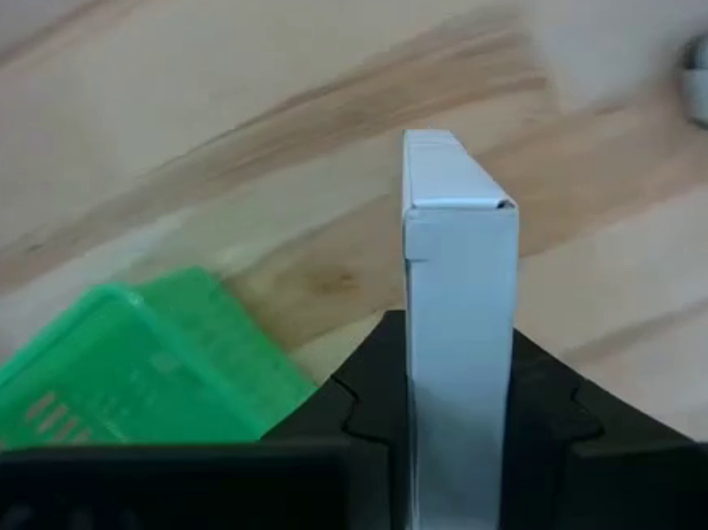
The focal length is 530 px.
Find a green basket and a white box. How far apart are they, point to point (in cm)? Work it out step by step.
Green basket: pixel (154, 367), depth ≈ 21.6 cm
White box: pixel (459, 209), depth ≈ 6.6 cm
Offset across the image ≈ 12.1 cm
Depth offset = 21.6 - 6.6 = 15.0 cm
Straight-line distance = √(offset across the image² + depth offset²) = √(12.1² + 15.0²) = 19.3 cm
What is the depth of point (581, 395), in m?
0.07
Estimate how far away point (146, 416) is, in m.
0.22
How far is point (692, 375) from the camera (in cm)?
21.3
